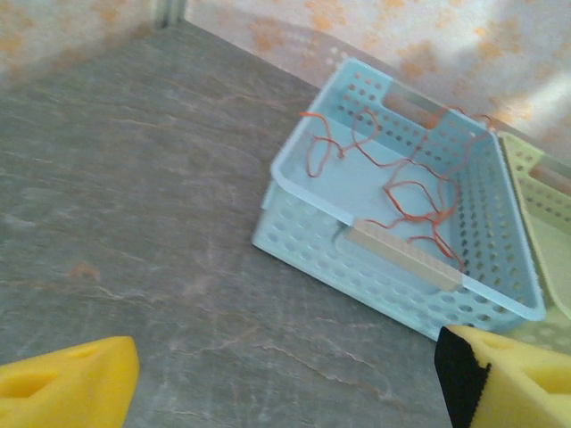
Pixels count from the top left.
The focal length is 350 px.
- Which way is the blue basket located at (393,267) from the fingertips, left or right, and how far?
(1) 7 cm to the left (2) 7 cm to the right
- (2)
- Estimate depth: the blue basket located at (393,267).
(1) 12 cm (2) 24 cm (3) 49 cm
- (2)
